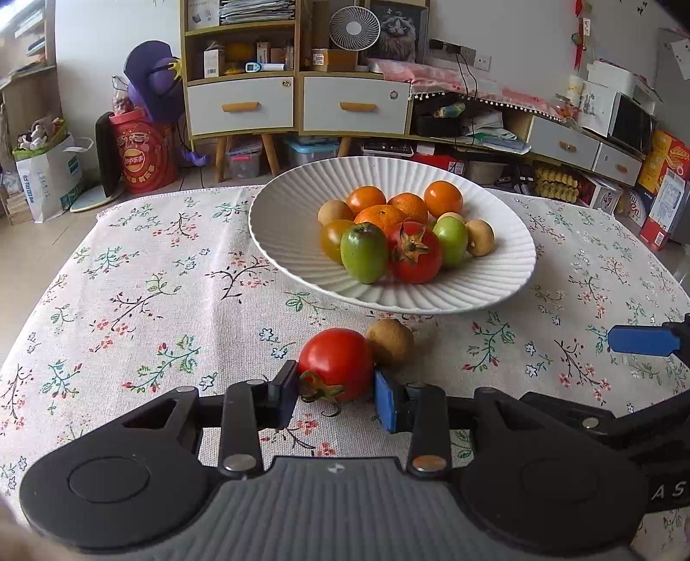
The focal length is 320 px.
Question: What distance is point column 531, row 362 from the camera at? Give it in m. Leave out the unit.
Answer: 0.176

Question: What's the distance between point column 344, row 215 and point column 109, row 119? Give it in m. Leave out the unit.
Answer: 1.212

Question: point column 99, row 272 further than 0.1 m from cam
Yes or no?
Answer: yes

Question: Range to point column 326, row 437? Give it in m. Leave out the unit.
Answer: 0.145

